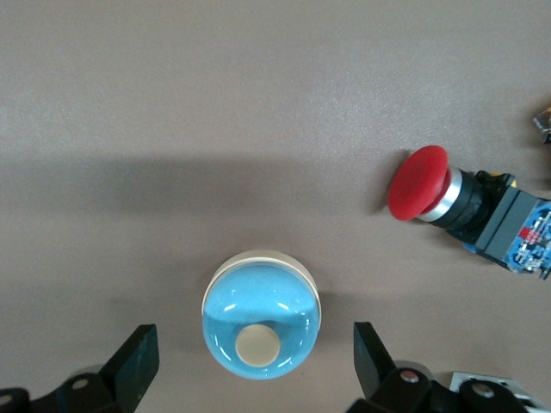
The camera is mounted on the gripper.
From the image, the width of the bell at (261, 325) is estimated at 5.7 cm.
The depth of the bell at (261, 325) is 14.7 cm.
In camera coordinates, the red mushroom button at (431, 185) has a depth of 14.5 cm.
